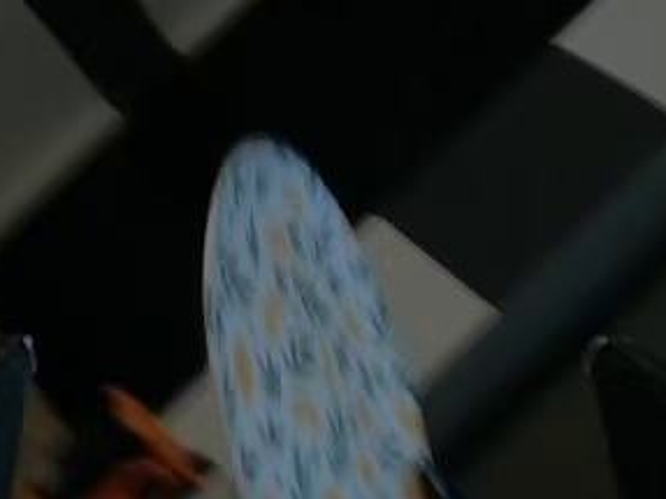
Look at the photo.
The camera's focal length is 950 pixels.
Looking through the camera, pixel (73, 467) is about 59.6 cm away.
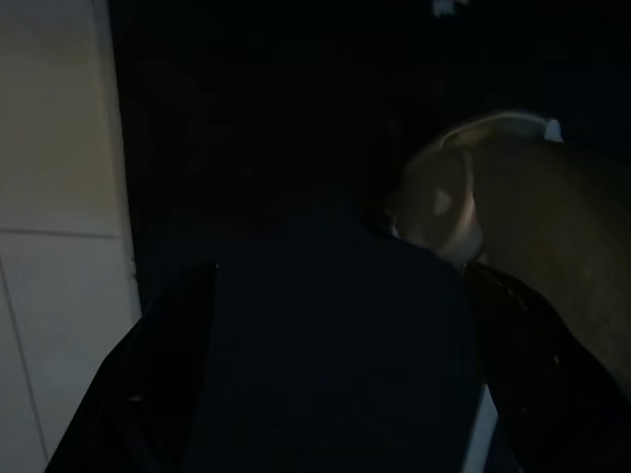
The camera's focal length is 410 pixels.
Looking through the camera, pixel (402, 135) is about 57.7 cm away.
